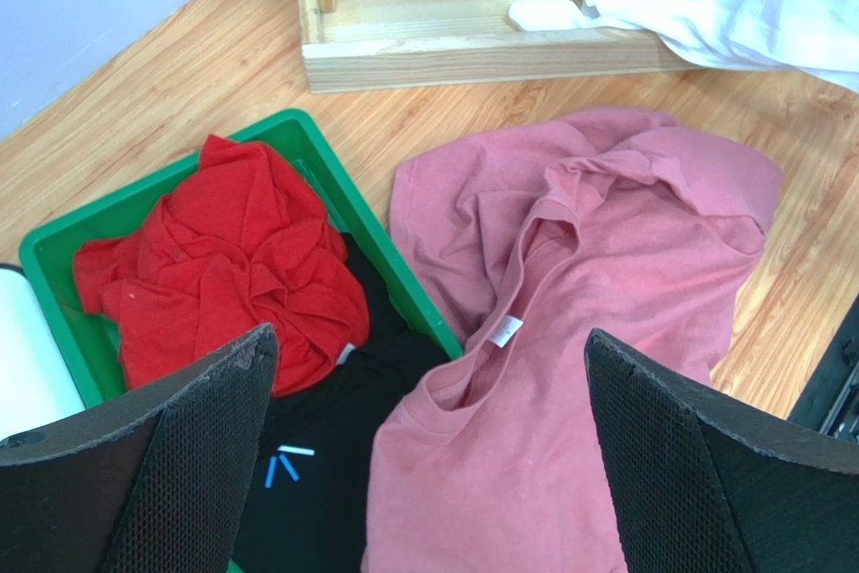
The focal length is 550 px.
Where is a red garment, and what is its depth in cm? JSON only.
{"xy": [230, 263], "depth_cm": 41.9}
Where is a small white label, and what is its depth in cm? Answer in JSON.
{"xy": [510, 325], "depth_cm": 41.3}
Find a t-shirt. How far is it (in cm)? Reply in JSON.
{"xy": [544, 240], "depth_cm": 45.8}
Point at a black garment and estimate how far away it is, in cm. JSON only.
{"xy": [302, 523], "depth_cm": 38.6}
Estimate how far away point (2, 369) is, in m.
0.392
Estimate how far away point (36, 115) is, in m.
0.521
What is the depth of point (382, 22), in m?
0.577
